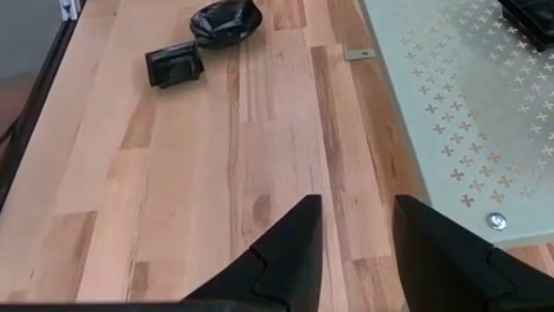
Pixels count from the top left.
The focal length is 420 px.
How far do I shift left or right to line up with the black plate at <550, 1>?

148 mm right.

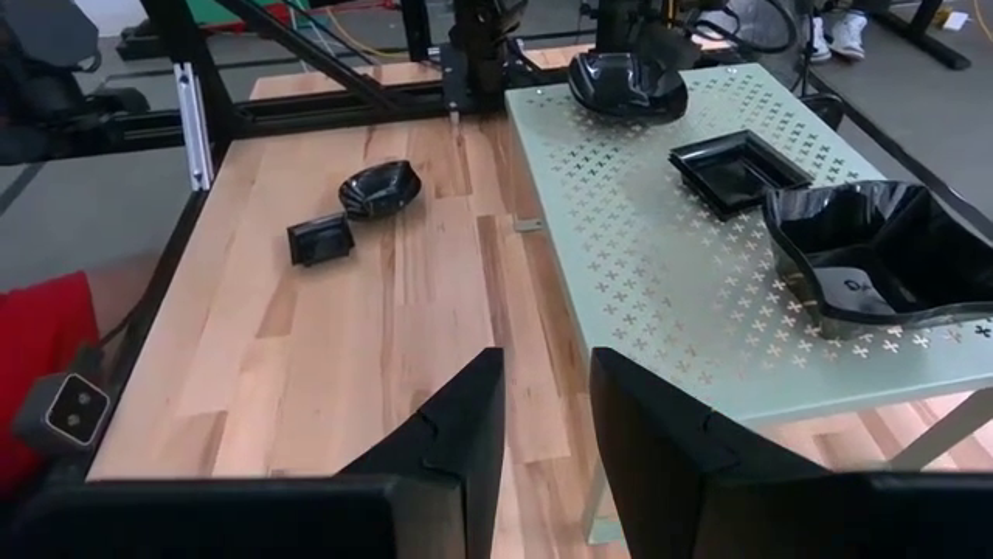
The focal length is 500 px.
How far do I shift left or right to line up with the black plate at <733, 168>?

134 mm right.

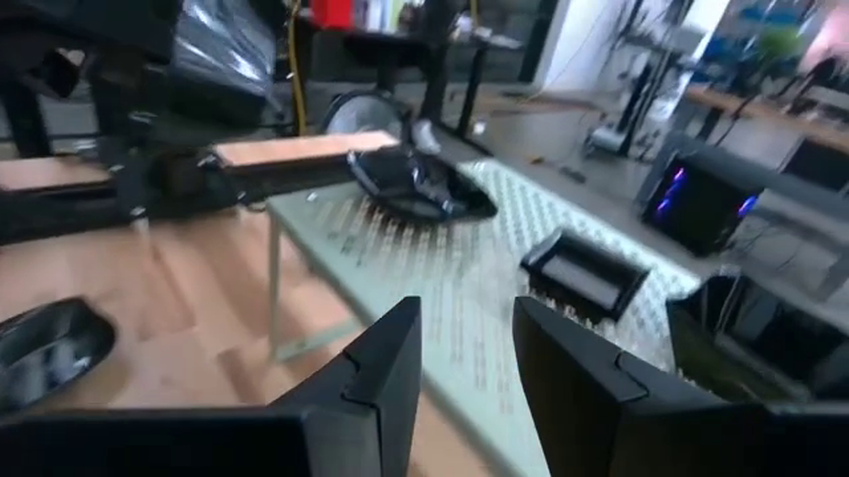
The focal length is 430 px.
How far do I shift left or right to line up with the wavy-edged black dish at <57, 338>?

281 mm left.

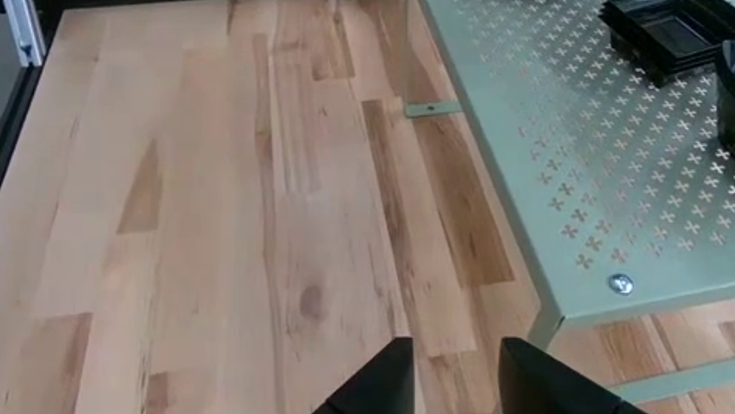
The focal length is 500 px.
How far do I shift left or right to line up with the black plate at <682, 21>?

144 mm right.

